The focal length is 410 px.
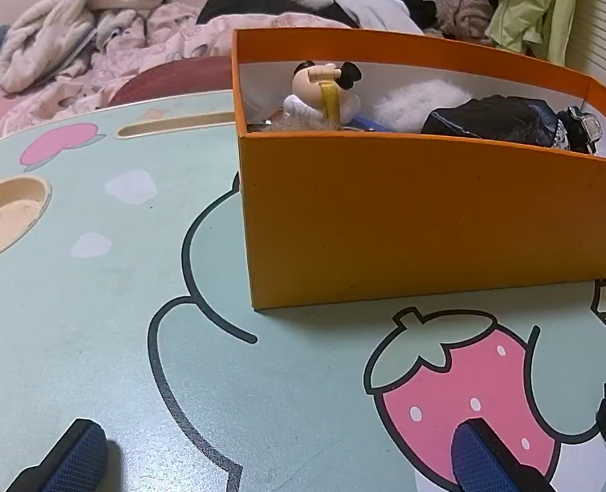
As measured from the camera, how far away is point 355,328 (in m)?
0.141

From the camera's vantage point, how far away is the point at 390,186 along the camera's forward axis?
0.369 feet

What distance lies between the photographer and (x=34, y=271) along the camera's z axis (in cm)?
15.5

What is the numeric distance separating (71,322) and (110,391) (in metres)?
0.038

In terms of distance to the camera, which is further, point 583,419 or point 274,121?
point 274,121

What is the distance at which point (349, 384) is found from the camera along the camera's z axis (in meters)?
0.124

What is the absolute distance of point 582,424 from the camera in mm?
111

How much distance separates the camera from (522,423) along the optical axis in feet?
0.372

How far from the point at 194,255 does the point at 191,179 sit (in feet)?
0.184

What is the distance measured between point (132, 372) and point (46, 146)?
0.654 feet

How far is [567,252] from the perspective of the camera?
0.476 ft

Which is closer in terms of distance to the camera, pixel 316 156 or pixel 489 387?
pixel 316 156

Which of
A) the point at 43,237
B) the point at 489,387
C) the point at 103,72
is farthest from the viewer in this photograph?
the point at 103,72

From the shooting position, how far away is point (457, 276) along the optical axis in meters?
0.146

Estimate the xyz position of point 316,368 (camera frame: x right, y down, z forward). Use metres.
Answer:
(0.005, 0.040, 0.128)

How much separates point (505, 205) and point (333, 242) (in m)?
0.059

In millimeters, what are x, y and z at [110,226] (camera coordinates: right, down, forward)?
(-90, -12, 177)
